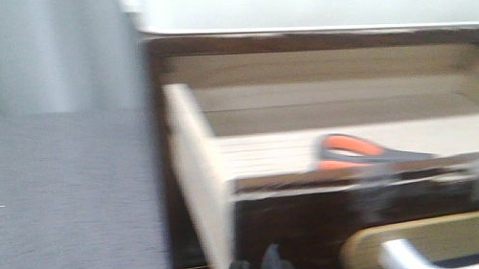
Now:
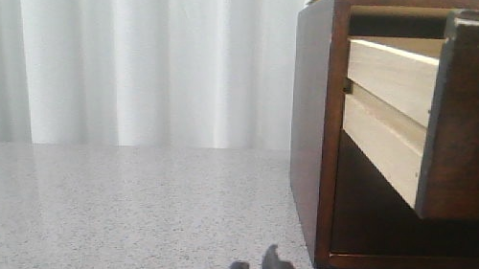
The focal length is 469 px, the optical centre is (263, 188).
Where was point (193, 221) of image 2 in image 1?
[46, 234]
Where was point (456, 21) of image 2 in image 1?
[235, 198]
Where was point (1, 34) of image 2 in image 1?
out of view
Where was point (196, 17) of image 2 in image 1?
out of view
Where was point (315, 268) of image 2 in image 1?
out of view
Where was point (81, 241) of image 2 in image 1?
out of view
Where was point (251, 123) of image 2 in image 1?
[96, 82]
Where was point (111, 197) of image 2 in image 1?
out of view
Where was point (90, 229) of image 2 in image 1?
out of view
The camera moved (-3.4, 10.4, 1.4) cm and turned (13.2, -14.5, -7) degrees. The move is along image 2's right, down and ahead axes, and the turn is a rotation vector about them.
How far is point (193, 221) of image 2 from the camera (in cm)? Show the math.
In image 1: (46, 234)
Lens distortion: small
With the camera's turn undone = (46, 234) rotated by (-13.2, 14.5, 7) degrees = (162, 320)
Disparity in y = 320 − 221 = 99 px
Pixels from centre = 320 − 188 = 132 px
Depth = (focal length × move down − pixels from centre × move ahead) / disparity = (469 × 10.4 − 132 × 1.4) / 99 = (4877.6 − 184.8) / 99 = 4692.8 / 99 = 47.4 cm
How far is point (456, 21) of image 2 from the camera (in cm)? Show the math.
In image 1: (235, 198)
Lens distortion: small
With the camera's turn undone = (235, 198) rotated by (-13.2, 14.5, 7) degrees = (348, 314)
Disparity in y = 314 − 21 = 293 px
Pixels from centre = 314 − 188 = 126 px
Depth = (focal length × move down − pixels from centre × move ahead) / disparity = (469 × 10.4 − 126 × 1.4) / 293 = (4877.6 − 176.4) / 293 = 4701.2 / 293 = 16.0 cm
